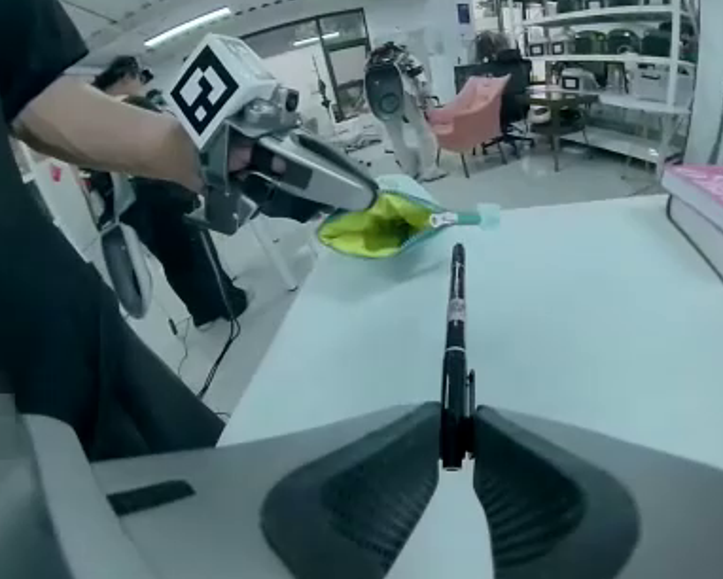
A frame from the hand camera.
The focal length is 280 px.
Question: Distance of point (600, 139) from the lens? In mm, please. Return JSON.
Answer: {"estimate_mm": 1916}

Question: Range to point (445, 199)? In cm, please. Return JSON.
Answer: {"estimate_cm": 218.8}

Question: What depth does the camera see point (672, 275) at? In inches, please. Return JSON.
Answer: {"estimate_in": 7.3}

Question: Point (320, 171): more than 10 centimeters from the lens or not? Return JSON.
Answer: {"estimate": true}

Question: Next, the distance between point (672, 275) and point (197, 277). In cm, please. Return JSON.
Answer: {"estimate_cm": 207.9}

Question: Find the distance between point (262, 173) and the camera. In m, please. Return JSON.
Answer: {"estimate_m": 0.221}

